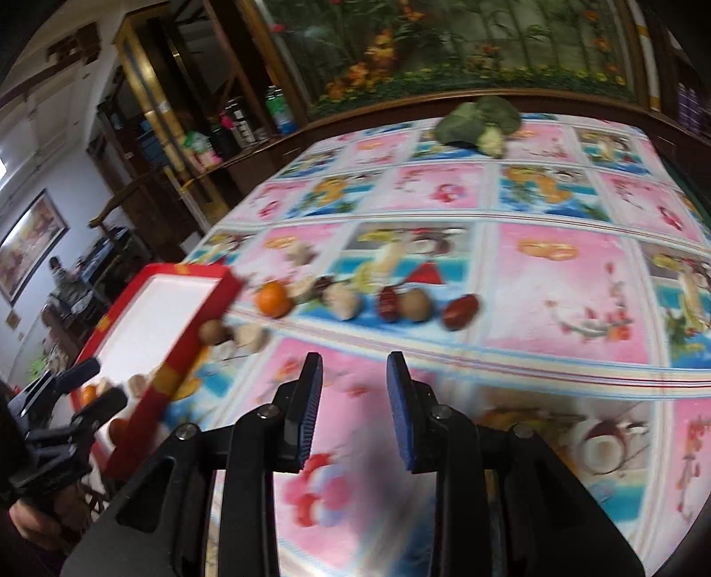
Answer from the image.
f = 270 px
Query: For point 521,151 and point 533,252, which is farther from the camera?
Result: point 521,151
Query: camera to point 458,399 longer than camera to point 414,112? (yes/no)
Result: no
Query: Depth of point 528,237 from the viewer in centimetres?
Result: 19.2 centimeters
